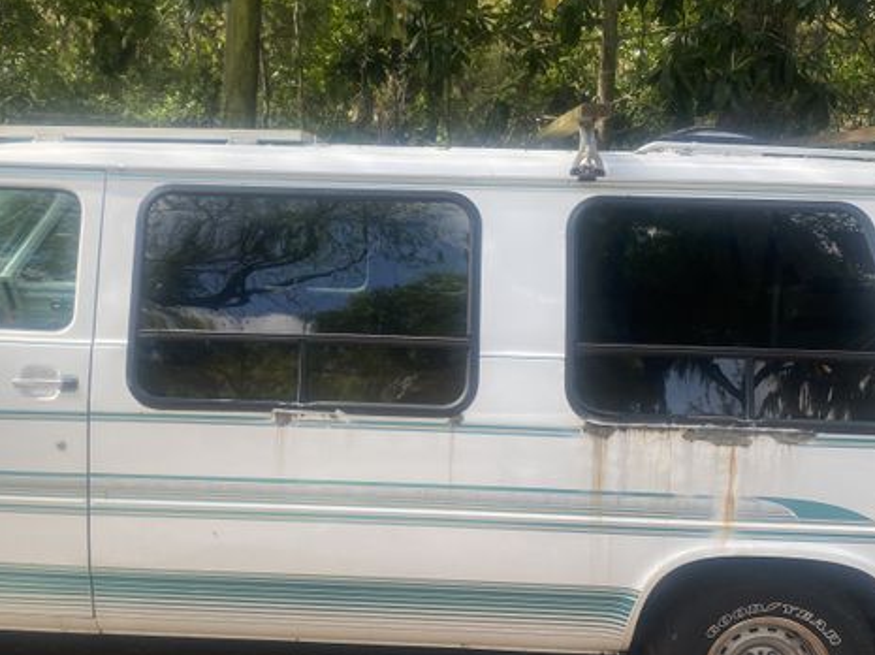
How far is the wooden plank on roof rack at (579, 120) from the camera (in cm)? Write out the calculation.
Edge pixels: (541, 134), (610, 109)
Physical size ≈ 25.5 cm
Apparent size = √((610 − 541)² + (134 − 109)²) = 73 px
Focal length ≈ 1180 px
Distance = focal length × physical size ÷ apparent size = 1180 × 25.5 ÷ 73 = 412.2 cm
